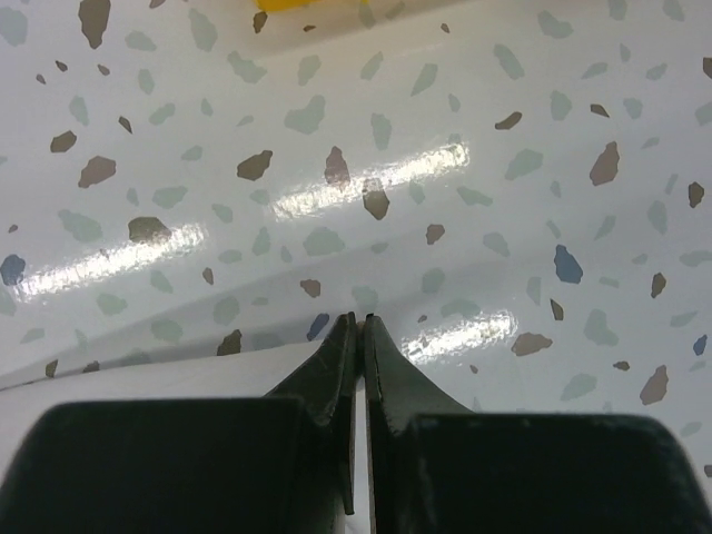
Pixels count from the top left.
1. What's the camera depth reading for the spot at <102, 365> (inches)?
9
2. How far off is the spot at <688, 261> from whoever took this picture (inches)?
9
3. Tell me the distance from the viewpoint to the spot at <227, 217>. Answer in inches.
8
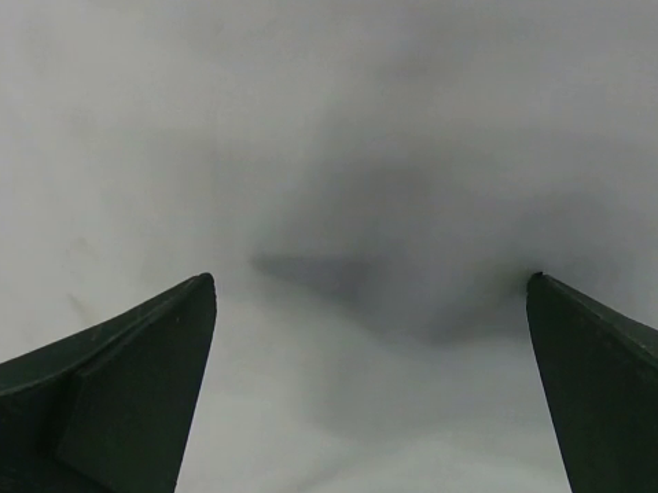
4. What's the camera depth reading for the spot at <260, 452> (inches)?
8
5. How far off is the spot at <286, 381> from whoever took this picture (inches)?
7
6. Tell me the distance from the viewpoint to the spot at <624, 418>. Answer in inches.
4
